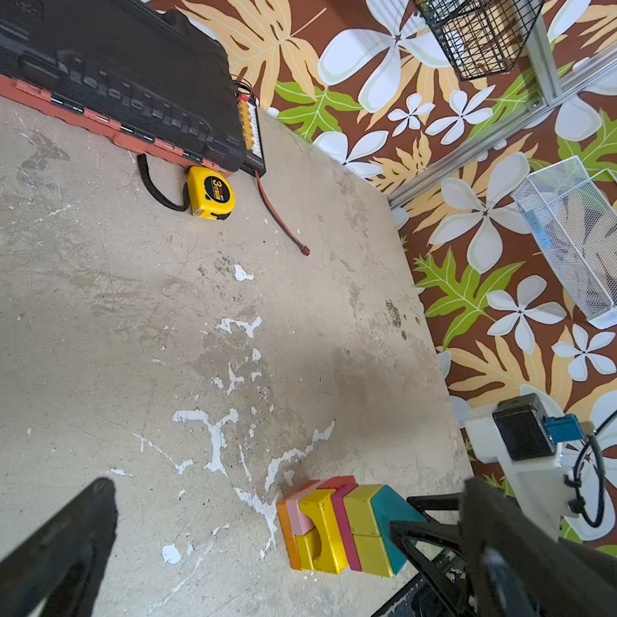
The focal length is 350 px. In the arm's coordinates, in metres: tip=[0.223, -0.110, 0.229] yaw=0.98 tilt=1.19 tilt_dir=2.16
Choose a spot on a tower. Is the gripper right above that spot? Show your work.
Tower: pixel (336, 525)
Going straight down, the gripper lands at: (52, 528)
Gap right in the image ≈ 0.215 m
Gap up in the image ≈ 0.002 m
Image right, in the arm's axes = (cos(yaw), sin(yaw)) = (cos(0.98), sin(0.98)) = (0.557, 0.830)
Image up, in the arm's axes = (-sin(yaw), cos(yaw)) = (-0.830, 0.557)
Move = gap right × image right + gap up × image up = 0.215 × (0.557, 0.830) + 0.002 × (-0.830, 0.557) = (0.118, 0.180) m
New position = tip + move = (0.223, -0.110) + (0.118, 0.180) = (0.341, 0.070) m
Distance to move = √(0.118² + 0.180²) = 0.215 m
Lined up (within 0.02 m)? 0.215 ≥ 0.02, so no
